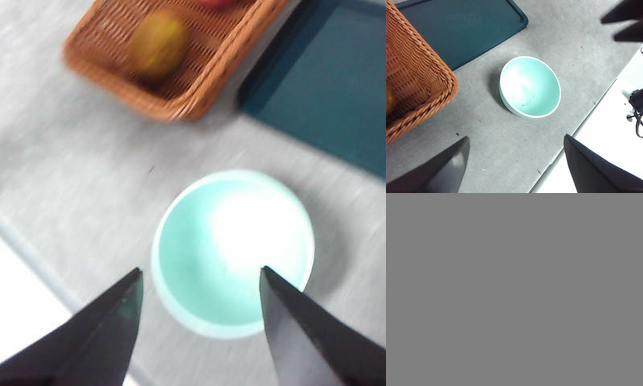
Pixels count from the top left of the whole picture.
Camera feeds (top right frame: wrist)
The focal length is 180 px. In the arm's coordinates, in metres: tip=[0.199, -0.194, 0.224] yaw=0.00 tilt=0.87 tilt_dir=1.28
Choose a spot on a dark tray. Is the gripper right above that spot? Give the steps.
Dark tray: pixel (462, 28)
Where the gripper would land: (479, 169)
Error right in the image ≈ -0.059 m
Error up in the image ≈ 0.268 m
Image right, in the arm's axes = (cos(yaw), sin(yaw)) = (cos(0.00), sin(0.00)) = (1.000, 0.000)
Image up, in the arm's axes = (-sin(yaw), cos(yaw)) = (0.000, 1.000)
Move = error right · image right + error up · image up = -0.059 · (1.000, 0.000) + 0.268 · (0.000, 1.000) = (-0.059, 0.268) m
Goal = tip + move = (0.199, -0.194) + (-0.059, 0.268) = (0.140, 0.074) m
Length of the move = √((-0.059)² + 0.268²) = 0.274 m
Lined up (within 0.02 m)? 0.274 ≥ 0.02, so no
